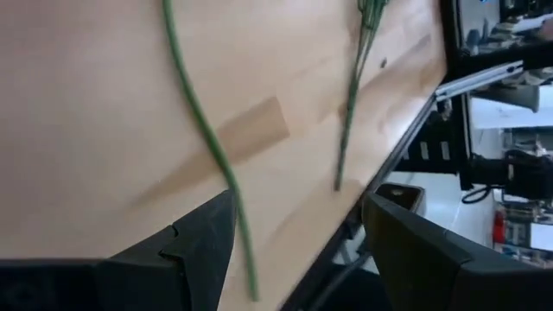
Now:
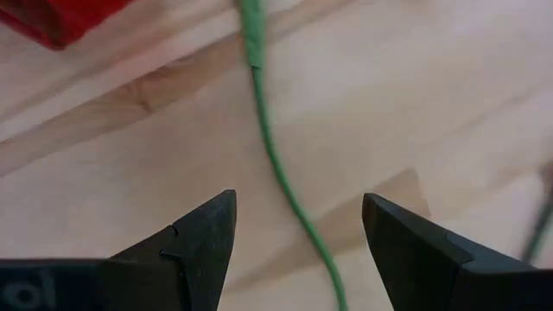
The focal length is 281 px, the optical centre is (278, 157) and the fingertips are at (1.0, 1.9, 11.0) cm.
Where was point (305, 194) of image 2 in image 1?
[207, 104]
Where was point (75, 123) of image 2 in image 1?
out of view
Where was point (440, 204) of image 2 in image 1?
[294, 124]
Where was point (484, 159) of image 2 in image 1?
[313, 97]
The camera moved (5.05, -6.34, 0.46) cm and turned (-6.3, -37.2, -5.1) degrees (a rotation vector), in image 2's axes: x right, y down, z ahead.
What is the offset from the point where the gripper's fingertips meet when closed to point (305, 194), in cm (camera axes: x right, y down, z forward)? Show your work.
Same point in image 1: (207, 104)
Lens distortion: small
Corrected for the turn = (207, 104) rotated by (6.3, 37.2, 5.1) degrees = (405, 68)
Disparity in y = 68 − 194 = -126 px
Pixels from centre = 68 − 157 = -89 px
Depth = (focal length × move down − pixels from centre × move ahead) ÷ disparity = (281 × (-6.34) − (-89) × 0.46) ÷ (-126) = (-1781.54 − (-40.94)) ÷ (-126) = -1740.6 ÷ (-126) = 13.8 cm
Right of the camera = (x − centre x) × depth ÷ focal length = (305 − 278) × 13.8 ÷ 281 = 1.3 cm
Down from the camera = (y − centre y) × depth ÷ focal length = (194 − 157) × 13.8 ÷ 281 = 1.8 cm
Offset = (right, down, depth) − fingertips = (1.3, 1.8, 13.8) − (1.0, 1.9, 11.0) = (0.3, -0.1, 2.8) cm
Would closing now pinch that exact spot? no
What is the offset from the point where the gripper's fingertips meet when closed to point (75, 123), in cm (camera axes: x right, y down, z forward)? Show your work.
Same point in image 1: out of view, so can't triangulate
Depth by eye ≈ 11.5 cm
Right of the camera = (x − centre x) × depth ÷ focal length = (75 − 278) × 11.5 ÷ 281 = -8.3 cm
Down from the camera = (y − centre y) × depth ÷ focal length = (123 − 157) × 11.5 ÷ 281 = -1.4 cm
Offset = (right, down, depth) − fingertips = (-8.3, -1.4, 11.5) − (1.0, 1.9, 11.0) = (-9.3, -3.3, 0.5) cm
Would closing now pinch that exact spot? no
